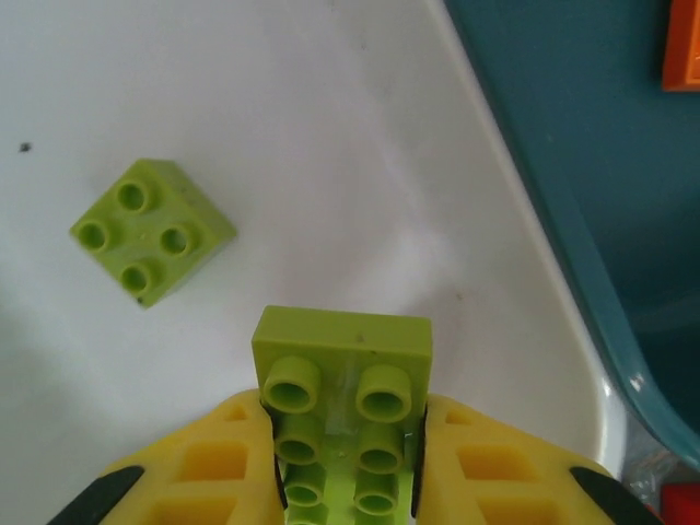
1. The light green brick located at (x=154, y=229) stays put; if you carried the white tub located at (x=331, y=120) there, would you move it right or left across the image?
left
2. Which way, up or down in the image, would the white tub located at (x=331, y=120) have to slide to end up at the light green brick located at (x=154, y=229)?
down
3. Considering only width, is the light green brick located at (x=154, y=229) too wide to pass between fingers opened to 0.06 m?
no
